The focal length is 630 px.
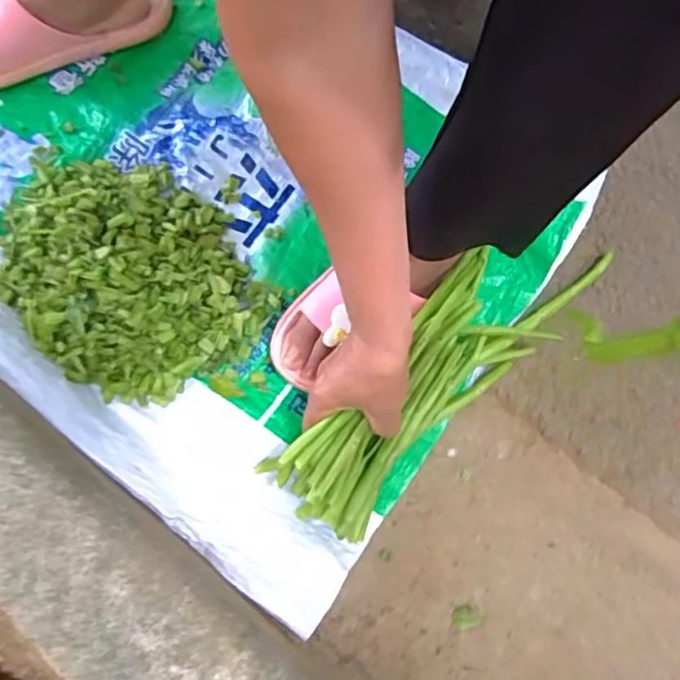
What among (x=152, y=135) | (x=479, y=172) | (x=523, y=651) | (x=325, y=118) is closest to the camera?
(x=325, y=118)

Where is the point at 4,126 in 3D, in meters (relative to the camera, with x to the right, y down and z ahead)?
(-0.323, -0.205, 0.609)

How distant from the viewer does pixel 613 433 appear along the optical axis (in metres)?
0.568

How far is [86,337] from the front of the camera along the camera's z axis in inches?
21.09

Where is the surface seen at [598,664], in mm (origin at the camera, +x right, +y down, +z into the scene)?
(212, 266, 518)

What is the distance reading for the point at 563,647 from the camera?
0.518m

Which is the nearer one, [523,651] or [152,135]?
[523,651]

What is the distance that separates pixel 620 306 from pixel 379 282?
0.305 m

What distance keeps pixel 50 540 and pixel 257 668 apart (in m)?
0.152

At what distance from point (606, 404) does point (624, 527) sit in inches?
4.22

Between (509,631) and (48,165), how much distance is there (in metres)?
0.581

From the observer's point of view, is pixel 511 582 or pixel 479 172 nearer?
pixel 479 172

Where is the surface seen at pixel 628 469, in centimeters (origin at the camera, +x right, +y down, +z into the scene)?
(25.6, 11.5, 56.2)

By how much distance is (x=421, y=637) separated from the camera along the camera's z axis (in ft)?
1.696

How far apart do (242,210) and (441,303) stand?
8.36 inches

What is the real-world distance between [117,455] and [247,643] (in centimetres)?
18.2

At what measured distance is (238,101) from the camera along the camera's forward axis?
605 millimetres

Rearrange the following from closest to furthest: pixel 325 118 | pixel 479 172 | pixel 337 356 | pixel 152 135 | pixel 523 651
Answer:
pixel 325 118
pixel 479 172
pixel 337 356
pixel 523 651
pixel 152 135

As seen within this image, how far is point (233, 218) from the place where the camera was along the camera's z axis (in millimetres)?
596

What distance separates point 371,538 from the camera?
53.1cm

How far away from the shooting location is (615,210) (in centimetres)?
62.2

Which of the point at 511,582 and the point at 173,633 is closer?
the point at 173,633

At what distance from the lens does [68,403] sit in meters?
0.495
